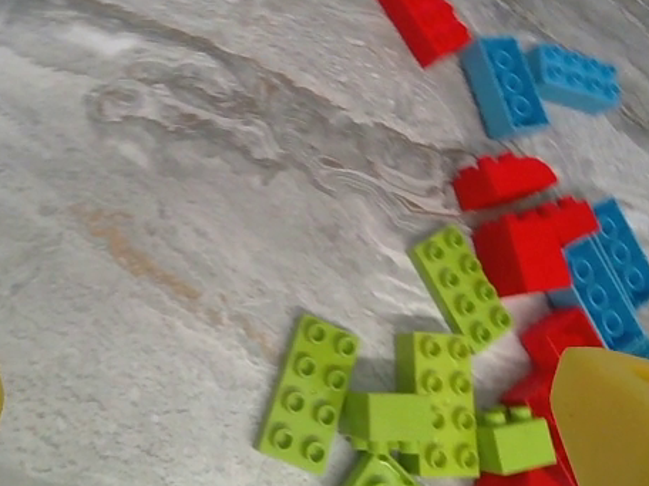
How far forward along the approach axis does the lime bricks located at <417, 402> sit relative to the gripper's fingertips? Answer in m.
0.110
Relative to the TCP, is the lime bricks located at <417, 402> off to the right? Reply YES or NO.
YES
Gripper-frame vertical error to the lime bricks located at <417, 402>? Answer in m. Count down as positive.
0.128
